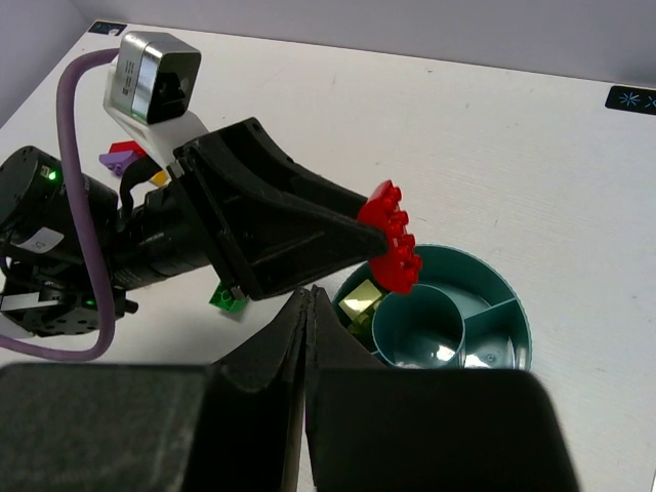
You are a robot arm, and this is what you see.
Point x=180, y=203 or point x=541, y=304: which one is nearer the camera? point x=180, y=203
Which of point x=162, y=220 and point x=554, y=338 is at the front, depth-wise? point x=162, y=220
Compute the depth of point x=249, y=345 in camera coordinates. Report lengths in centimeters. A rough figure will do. about 9 cm
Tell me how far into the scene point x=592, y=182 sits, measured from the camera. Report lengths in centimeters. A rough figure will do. about 40 cm
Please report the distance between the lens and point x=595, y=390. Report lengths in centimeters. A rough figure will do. about 33 cm
